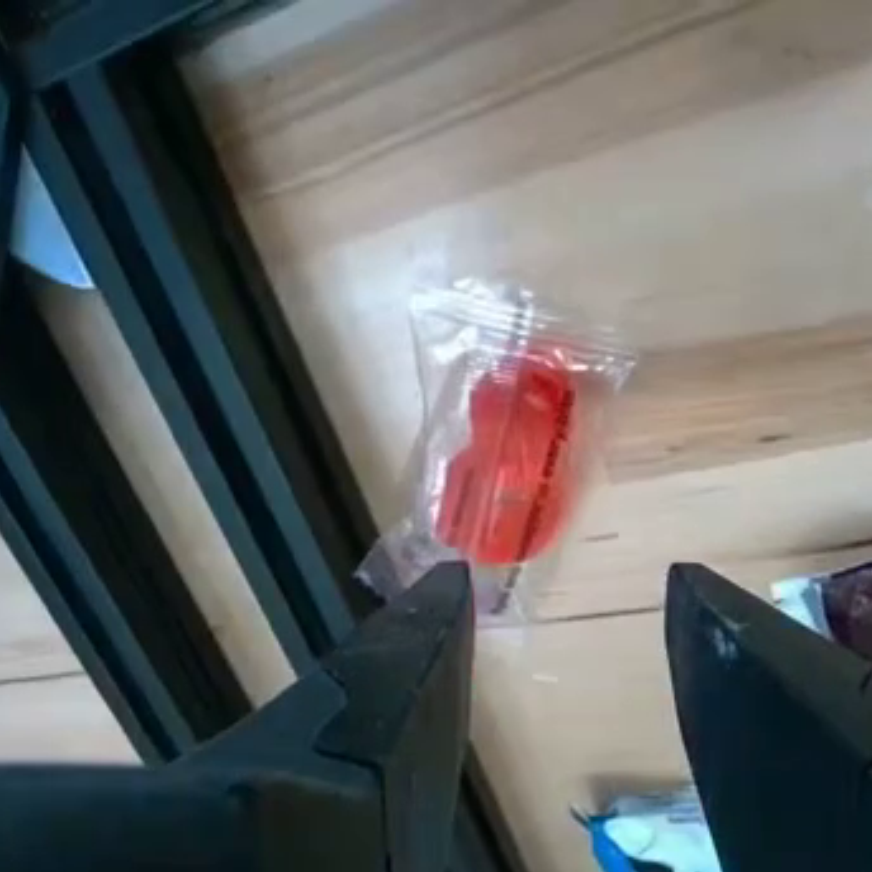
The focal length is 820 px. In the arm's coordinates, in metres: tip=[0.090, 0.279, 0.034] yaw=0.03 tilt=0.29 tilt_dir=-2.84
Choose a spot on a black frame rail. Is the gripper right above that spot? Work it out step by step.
Black frame rail: pixel (178, 363)
Going straight down, the gripper lands at: (632, 462)
Offset right in the image ≈ -0.079 m
Offset up in the image ≈ 0.018 m
Image right, in the arm's axes = (cos(yaw), sin(yaw)) = (cos(0.03), sin(0.03)) = (1.000, 0.030)
Image up, in the arm's axes = (-sin(yaw), cos(yaw)) = (-0.030, 1.000)
Move = offset right × image right + offset up × image up = -0.079 × (1.000, 0.030) + 0.018 × (-0.030, 1.000) = (-0.080, 0.016) m
New position = tip + move = (0.090, 0.279) + (-0.080, 0.016) = (0.010, 0.295) m
Length of the move = √((-0.080)² + 0.016²) = 0.082 m
Lined up (within 0.02 m)? 0.082 ≥ 0.02, so no
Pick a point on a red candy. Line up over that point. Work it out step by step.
Red candy: pixel (510, 457)
Going straight down, the gripper lands at: (632, 462)
Offset right in the image ≈ -0.021 m
Offset up in the image ≈ 0.003 m
Image right, in the arm's axes = (cos(yaw), sin(yaw)) = (cos(0.03), sin(0.03)) = (1.000, 0.030)
Image up, in the arm's axes = (-sin(yaw), cos(yaw)) = (-0.030, 1.000)
Move = offset right × image right + offset up × image up = -0.021 × (1.000, 0.030) + 0.003 × (-0.030, 1.000) = (-0.021, 0.002) m
New position = tip + move = (0.090, 0.279) + (-0.021, 0.002) = (0.069, 0.281) m
Length of the move = √((-0.021)² + 0.002²) = 0.021 m
Lined up to begin with (within 0.02 m)? 0.021 ≥ 0.02, so no
